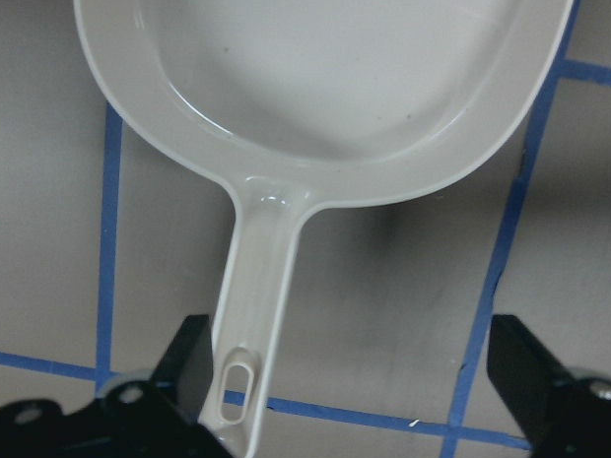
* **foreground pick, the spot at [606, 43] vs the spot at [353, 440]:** the spot at [606, 43]
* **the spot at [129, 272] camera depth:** 28.7 centimeters
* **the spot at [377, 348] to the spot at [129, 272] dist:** 16.2 centimeters
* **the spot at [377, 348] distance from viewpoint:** 28.2 centimeters
